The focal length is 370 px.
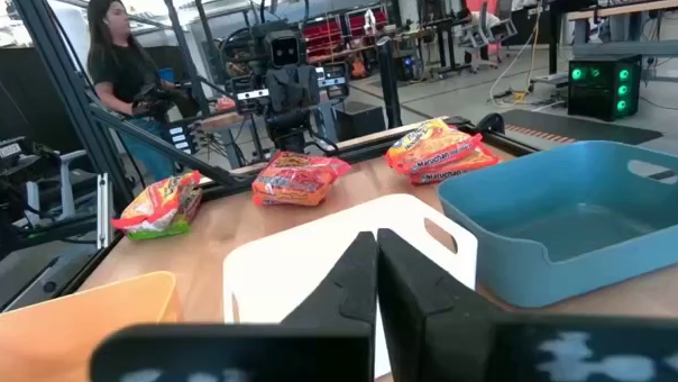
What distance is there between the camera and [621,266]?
0.303 m

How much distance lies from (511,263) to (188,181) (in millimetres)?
541

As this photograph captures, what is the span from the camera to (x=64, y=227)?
29.06 inches

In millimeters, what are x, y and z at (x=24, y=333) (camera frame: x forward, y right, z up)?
(334, -291, -131)

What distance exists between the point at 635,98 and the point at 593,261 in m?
3.511

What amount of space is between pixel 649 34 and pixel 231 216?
14.325 feet

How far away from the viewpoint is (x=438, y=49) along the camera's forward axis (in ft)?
15.905

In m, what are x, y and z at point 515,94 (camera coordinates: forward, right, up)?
(4.065, 1.952, 1.061)

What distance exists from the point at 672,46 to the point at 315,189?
11.502 ft

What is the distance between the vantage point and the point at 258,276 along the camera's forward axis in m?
0.365

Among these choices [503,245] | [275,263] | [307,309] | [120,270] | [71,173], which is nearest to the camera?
[307,309]

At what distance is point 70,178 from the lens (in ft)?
7.623

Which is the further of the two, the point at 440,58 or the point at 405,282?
the point at 440,58

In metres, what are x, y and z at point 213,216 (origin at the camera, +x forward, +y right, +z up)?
(0.672, -0.230, -0.046)

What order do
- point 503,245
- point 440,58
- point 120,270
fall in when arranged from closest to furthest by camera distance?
point 503,245, point 120,270, point 440,58

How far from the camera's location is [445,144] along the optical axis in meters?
0.574

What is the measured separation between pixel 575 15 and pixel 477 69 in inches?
61.62

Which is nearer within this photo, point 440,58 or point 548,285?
point 548,285

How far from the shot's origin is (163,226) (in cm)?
60.1

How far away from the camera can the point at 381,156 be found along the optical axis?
769mm

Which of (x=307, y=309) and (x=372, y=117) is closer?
(x=307, y=309)

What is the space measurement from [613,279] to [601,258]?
0.112 feet

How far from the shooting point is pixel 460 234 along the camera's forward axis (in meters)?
0.291
